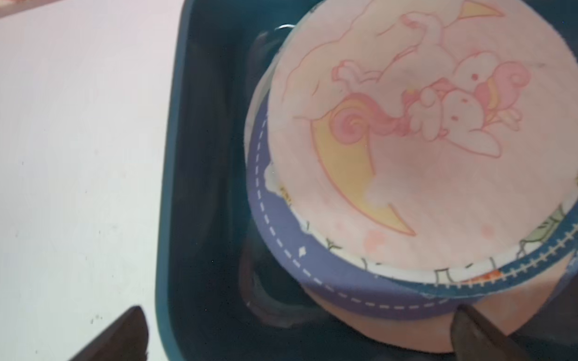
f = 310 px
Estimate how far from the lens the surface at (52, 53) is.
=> 0.326m, roughly.
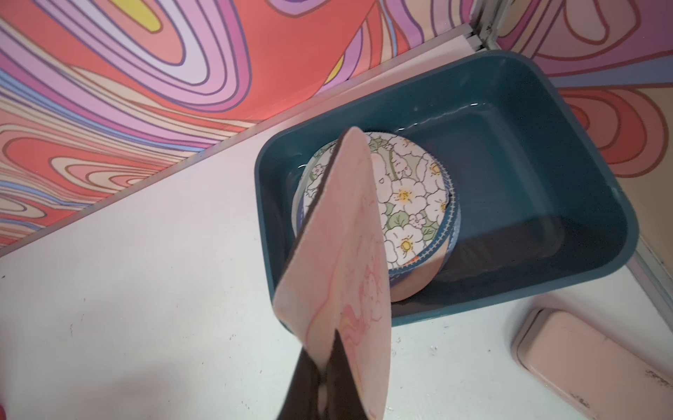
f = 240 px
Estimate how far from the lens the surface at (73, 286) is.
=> 0.440m, roughly.
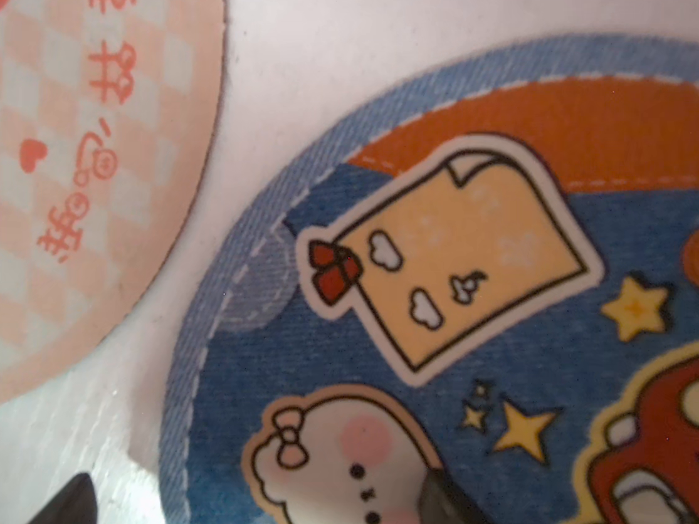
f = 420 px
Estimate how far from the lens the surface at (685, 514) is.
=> 0.106m, roughly.
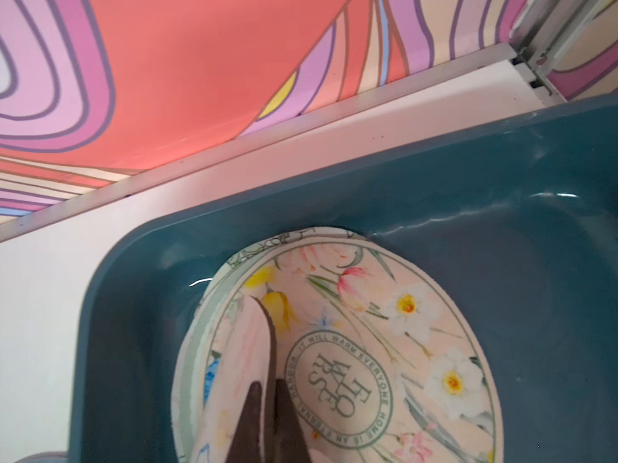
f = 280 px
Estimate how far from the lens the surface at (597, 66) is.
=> 0.289m, roughly.
